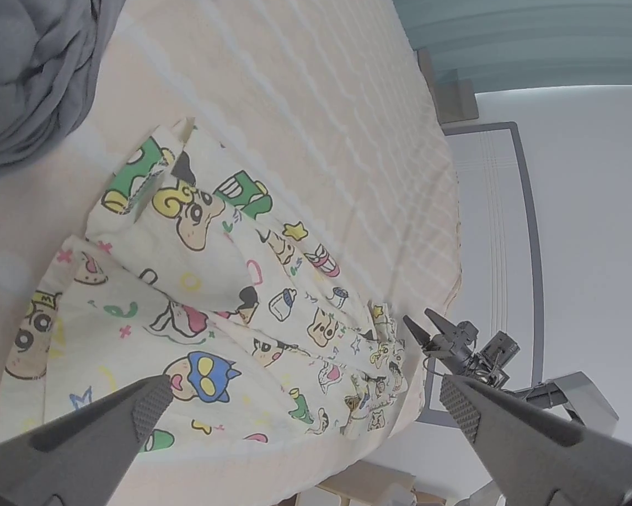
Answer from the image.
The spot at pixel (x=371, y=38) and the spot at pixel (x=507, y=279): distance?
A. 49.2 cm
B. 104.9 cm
B
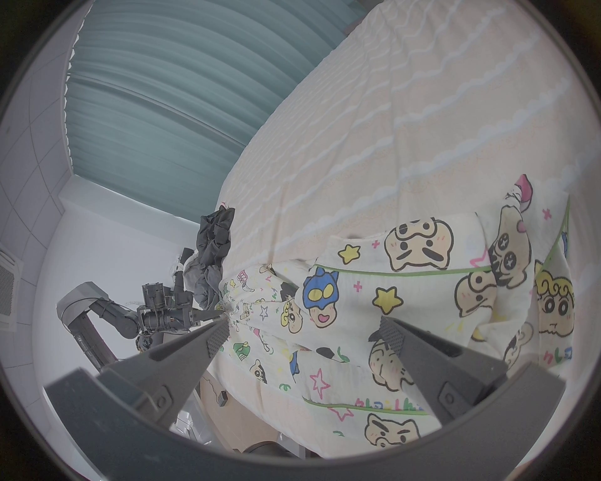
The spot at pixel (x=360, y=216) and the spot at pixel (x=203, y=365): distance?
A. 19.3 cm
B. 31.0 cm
A
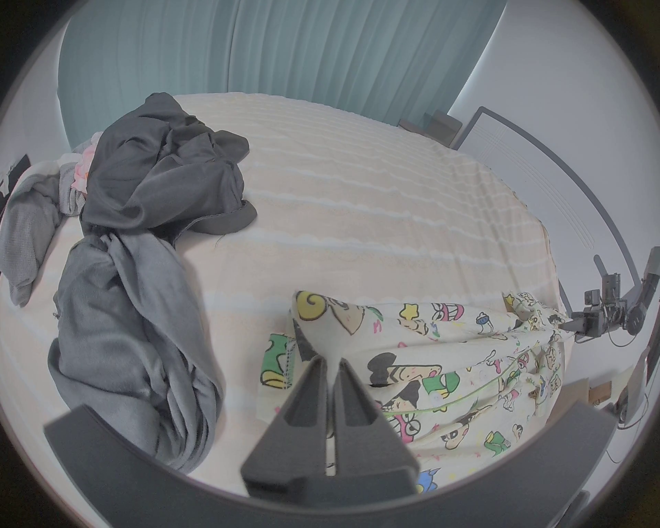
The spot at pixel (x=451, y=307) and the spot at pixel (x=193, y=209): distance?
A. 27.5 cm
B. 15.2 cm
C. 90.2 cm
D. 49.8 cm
A
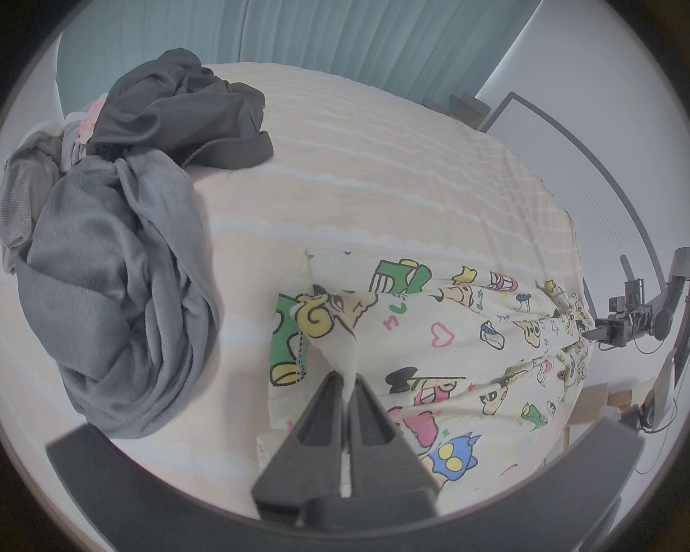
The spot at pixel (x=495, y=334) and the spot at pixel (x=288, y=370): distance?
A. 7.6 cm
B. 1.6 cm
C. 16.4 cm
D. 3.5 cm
C
